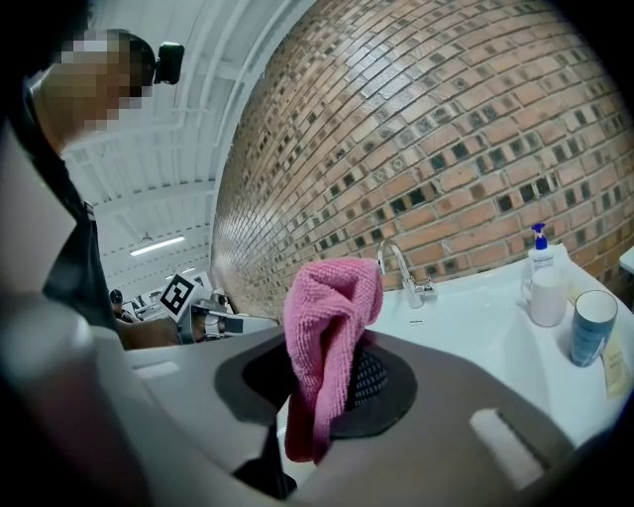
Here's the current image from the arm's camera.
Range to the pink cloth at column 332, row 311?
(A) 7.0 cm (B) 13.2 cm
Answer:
A
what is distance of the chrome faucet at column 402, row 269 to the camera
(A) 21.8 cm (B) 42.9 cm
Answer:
B
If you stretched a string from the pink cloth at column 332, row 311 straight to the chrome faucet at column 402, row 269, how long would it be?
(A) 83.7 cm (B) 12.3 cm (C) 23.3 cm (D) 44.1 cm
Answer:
D
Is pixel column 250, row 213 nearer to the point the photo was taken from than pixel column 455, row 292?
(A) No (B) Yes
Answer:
A
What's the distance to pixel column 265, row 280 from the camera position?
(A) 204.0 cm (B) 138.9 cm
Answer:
B
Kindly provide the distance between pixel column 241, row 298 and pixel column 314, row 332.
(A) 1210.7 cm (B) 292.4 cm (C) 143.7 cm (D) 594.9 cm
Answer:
B
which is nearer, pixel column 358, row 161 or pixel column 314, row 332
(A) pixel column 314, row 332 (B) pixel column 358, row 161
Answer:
A
